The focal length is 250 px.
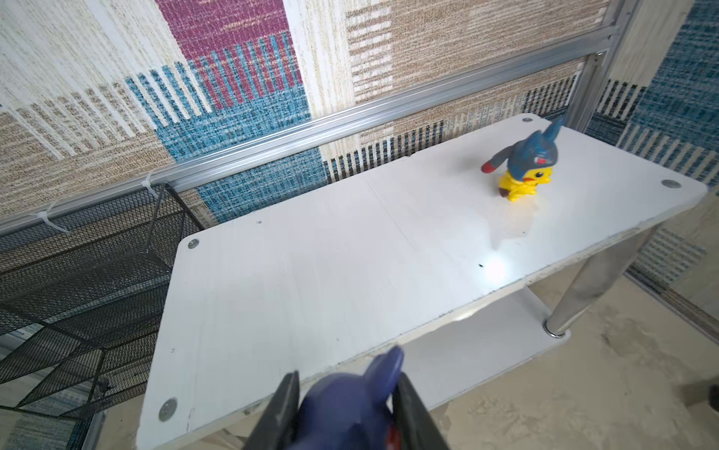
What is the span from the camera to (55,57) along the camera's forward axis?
0.269 m

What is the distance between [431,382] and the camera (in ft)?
1.317

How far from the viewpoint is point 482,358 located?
16.18 inches

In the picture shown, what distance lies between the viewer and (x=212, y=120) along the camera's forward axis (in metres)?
0.357

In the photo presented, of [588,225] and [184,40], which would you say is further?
[184,40]

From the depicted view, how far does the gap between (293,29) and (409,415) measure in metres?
0.382

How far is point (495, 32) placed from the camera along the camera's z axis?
40.5 cm

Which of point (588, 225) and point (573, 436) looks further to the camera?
point (573, 436)

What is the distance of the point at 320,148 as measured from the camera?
1.434ft

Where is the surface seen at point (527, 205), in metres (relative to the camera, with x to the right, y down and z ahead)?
(0.179, -0.011, 0.245)

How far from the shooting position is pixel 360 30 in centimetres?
34.5

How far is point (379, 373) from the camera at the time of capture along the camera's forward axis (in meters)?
0.079

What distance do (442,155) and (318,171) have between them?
224 millimetres

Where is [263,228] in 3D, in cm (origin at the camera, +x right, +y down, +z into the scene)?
(-9.5, 1.2, 29.2)

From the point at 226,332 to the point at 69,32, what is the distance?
1.096ft

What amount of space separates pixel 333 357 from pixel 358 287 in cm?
5.6

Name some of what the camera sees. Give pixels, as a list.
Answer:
- purple hood (350,401)
